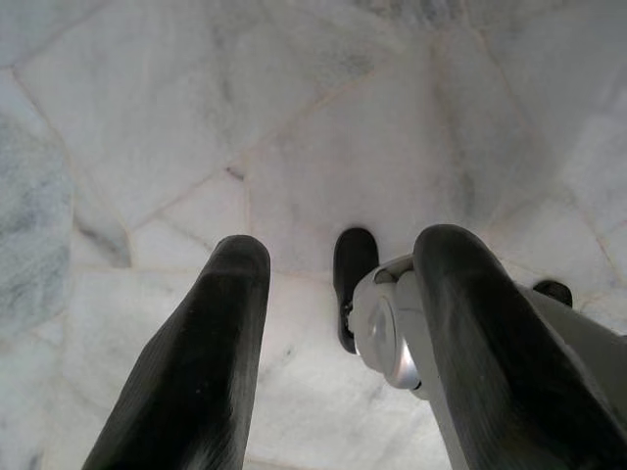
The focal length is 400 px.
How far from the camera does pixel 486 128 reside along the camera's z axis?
621mm

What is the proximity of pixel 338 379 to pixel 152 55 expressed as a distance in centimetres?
59.5

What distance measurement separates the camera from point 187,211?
0.639 m

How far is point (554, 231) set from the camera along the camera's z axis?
24.92 inches

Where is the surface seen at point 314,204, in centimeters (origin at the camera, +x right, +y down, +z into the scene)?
(-0.5, -4.7, 63.3)

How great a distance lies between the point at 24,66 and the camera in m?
0.623

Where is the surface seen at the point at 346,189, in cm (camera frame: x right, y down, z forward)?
(4.5, -7.0, 63.1)

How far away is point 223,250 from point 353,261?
526mm

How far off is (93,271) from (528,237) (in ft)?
2.316

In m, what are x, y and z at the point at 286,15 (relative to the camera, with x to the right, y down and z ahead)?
(-0.049, -0.338, 0.613)

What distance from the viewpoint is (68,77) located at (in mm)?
626

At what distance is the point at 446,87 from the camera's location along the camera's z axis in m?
0.618

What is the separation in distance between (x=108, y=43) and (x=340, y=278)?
518 mm

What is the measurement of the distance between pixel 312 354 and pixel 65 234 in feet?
1.468

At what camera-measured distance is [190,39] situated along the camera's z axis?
24.37 inches

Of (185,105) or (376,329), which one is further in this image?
(185,105)

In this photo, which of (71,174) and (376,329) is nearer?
(376,329)

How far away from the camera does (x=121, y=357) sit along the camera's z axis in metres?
0.656

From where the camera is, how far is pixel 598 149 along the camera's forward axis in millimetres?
623

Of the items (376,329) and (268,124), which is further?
(268,124)

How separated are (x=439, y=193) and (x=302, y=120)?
0.244 meters
